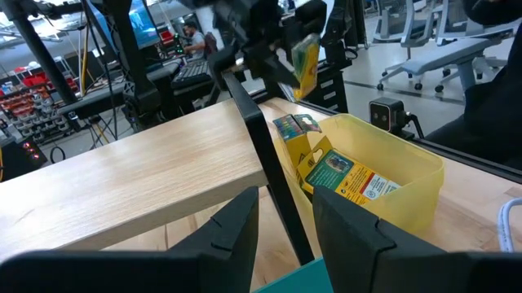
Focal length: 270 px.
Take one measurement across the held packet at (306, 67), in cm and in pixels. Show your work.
Actual size ~ 2.7 cm
Edge pixels: (294, 67), (316, 67)
Apparent size = 316 - 294 = 22 px
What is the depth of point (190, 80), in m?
1.050
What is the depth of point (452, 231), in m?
0.242
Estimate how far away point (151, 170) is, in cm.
22.2
